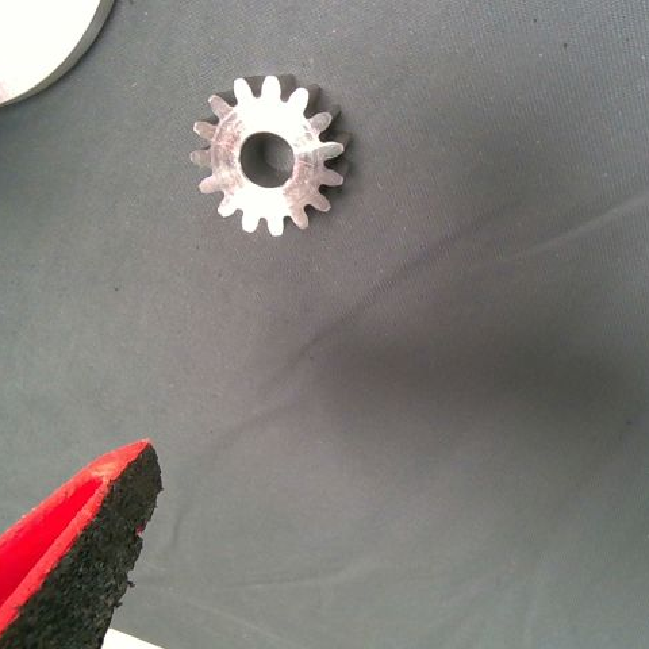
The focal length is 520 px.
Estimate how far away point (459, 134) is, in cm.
15.4
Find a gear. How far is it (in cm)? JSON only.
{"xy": [262, 115], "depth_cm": 13.2}
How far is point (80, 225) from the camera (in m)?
0.173
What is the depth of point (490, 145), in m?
0.155
